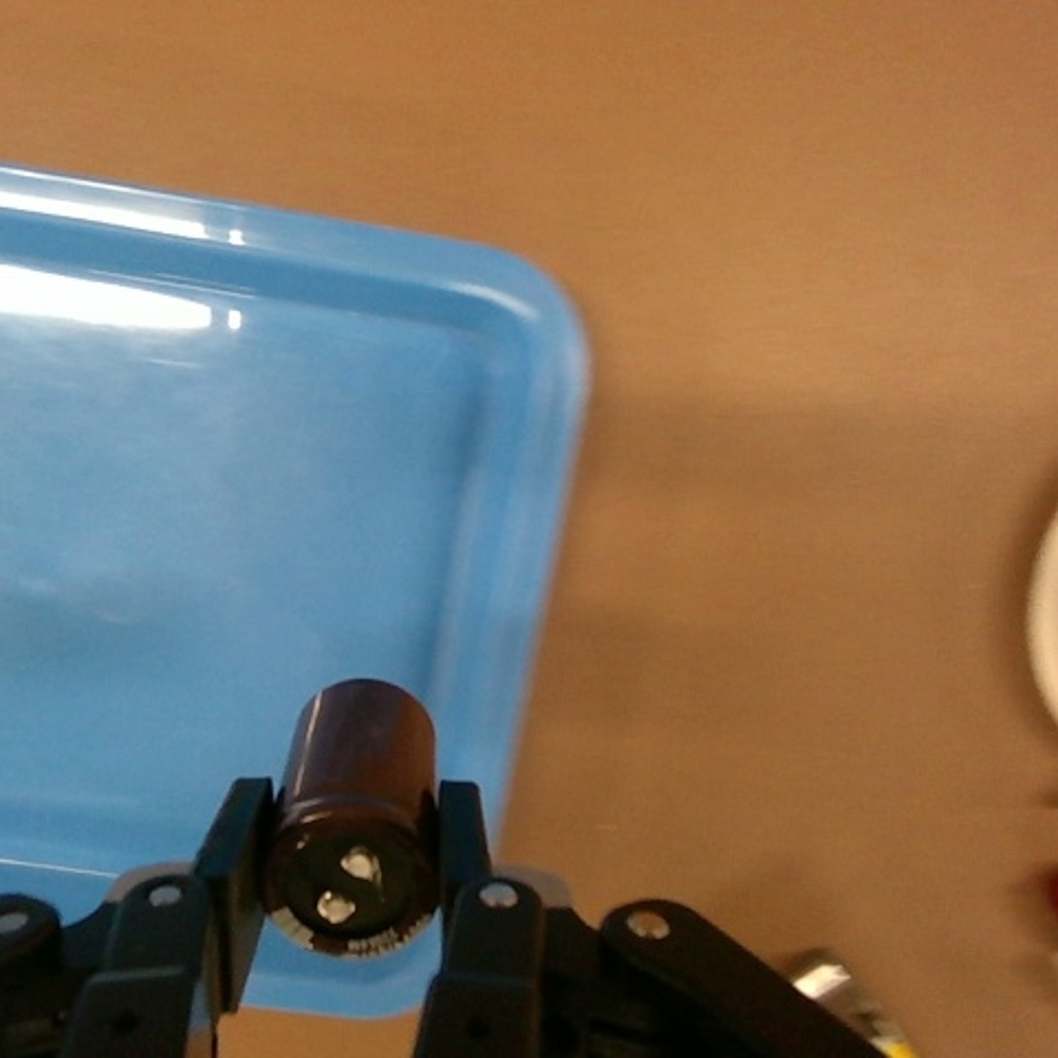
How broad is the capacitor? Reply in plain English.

About 26 mm, judging by the image.

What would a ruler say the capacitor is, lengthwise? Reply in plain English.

Maybe 52 mm.

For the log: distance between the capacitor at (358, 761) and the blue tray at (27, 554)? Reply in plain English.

About 193 mm.

